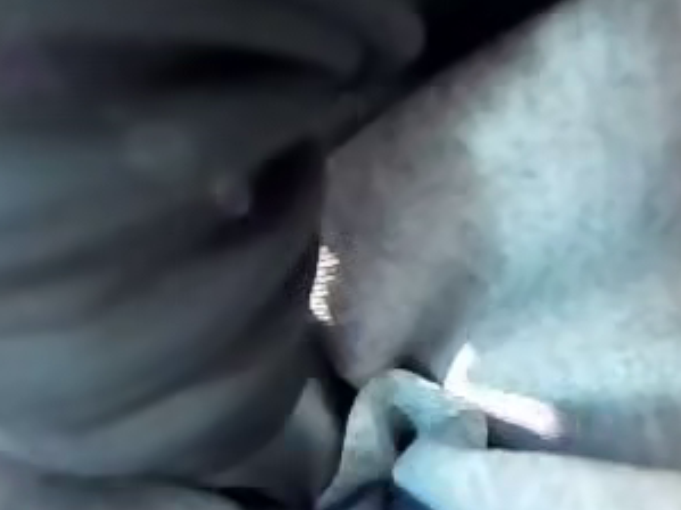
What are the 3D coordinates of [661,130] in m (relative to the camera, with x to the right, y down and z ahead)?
(0.029, -0.011, 0.064)

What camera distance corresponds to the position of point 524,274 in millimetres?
71

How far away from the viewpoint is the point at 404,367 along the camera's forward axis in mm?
86

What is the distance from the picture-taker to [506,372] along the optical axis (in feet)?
0.25

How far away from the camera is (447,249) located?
0.07 meters

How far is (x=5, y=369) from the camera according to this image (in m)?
0.07

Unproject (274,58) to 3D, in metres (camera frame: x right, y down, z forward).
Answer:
(-0.005, -0.016, 0.061)

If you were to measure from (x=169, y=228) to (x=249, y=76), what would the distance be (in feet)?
0.05

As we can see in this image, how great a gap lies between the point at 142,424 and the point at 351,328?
0.99 inches

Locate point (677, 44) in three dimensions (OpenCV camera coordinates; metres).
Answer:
(0.029, -0.018, 0.061)

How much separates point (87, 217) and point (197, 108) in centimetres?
1.2

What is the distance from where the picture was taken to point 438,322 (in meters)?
0.08

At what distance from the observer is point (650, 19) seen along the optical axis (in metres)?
0.06

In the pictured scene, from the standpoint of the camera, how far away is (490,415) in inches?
3.07

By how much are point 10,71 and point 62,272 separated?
16 millimetres

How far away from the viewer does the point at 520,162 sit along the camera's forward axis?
6.8 centimetres

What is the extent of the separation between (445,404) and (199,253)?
34 mm
